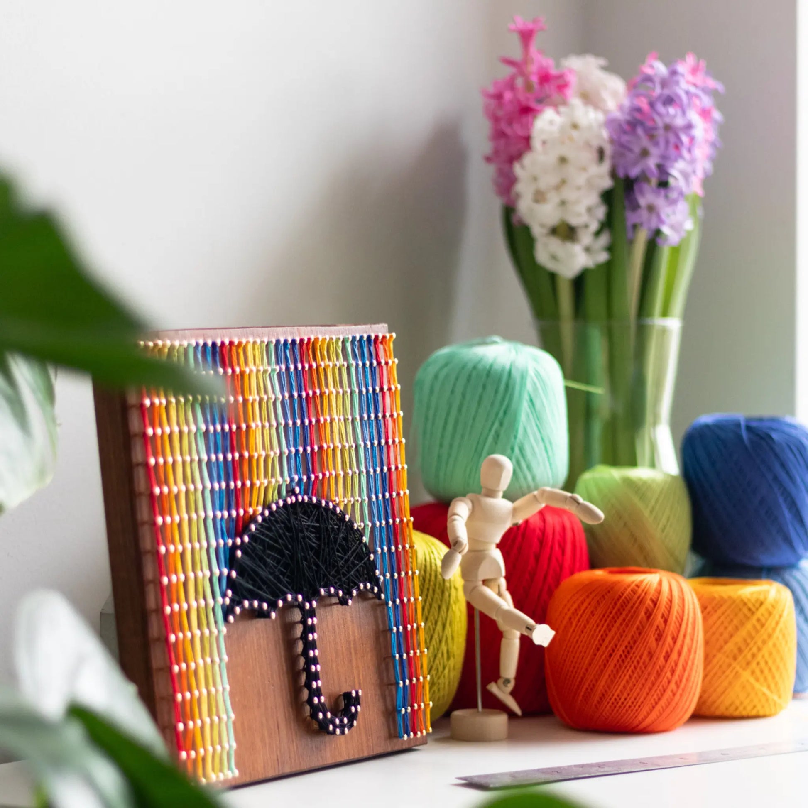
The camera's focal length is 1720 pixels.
camera range to the mint green yarn ball located at (490, 416)	88 cm
Distance (the mint green yarn ball located at (490, 416), the yellow yarn ball located at (441, 622))	11 cm
the yellow yarn ball located at (441, 622) camera depth	86 cm
depth of the red yarn ball located at (529, 593)	89 cm
camera range to the glass vase	100 cm
the wooden mannequin figure-the point at (645, 405) closer to camera	the wooden mannequin figure
the point at (25, 547) camera distance	84 cm
est. distance the red yarn ball located at (529, 593) to the point at (340, 99)	31 cm
